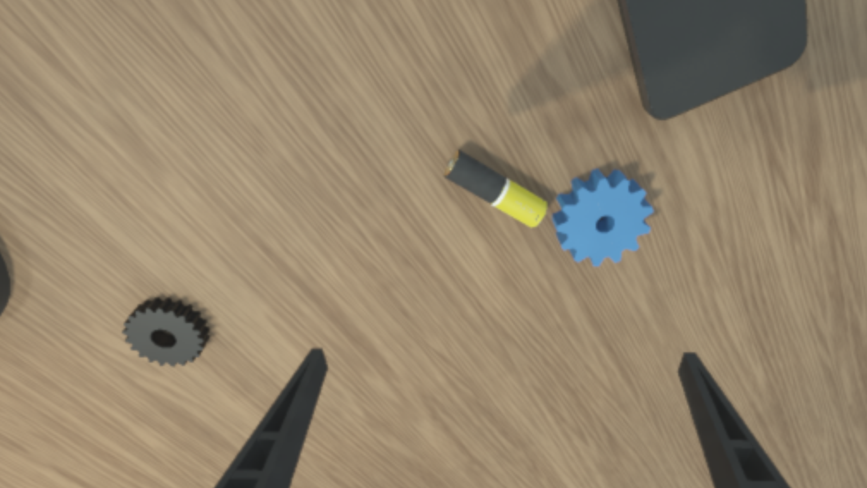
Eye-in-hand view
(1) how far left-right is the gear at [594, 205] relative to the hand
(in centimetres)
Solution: right 4.5
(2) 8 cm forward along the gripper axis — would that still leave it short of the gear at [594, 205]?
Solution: Yes
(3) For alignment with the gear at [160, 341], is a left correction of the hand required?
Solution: Yes
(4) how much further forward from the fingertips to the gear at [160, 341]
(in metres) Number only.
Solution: 0.089
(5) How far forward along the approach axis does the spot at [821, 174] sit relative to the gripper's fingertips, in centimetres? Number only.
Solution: 14.5
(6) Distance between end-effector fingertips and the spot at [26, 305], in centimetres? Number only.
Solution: 26.6
